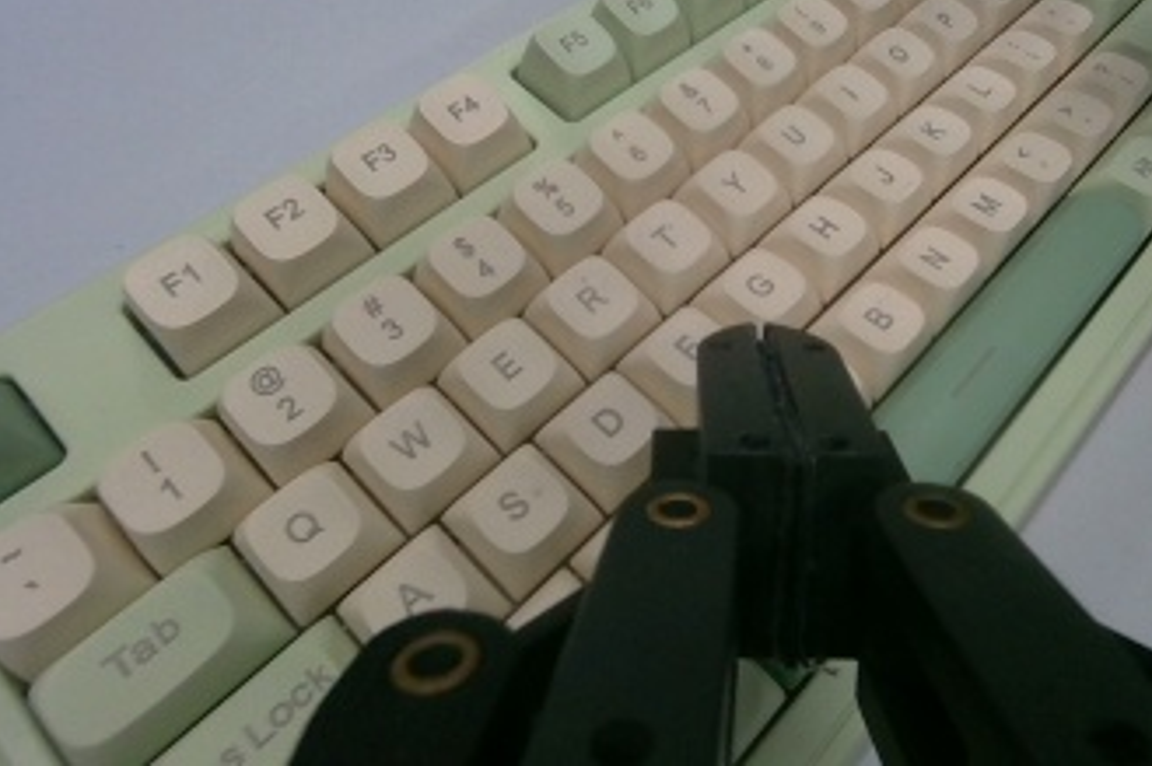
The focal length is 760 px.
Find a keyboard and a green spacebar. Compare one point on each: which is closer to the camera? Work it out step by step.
Keyboard: pixel (908, 141), depth ≈ 15.9 cm
Green spacebar: pixel (943, 410), depth ≈ 12.8 cm
Depths: 12.8 < 15.9
Answer: green spacebar
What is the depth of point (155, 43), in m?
0.208
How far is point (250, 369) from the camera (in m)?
0.117
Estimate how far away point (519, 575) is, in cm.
11.0
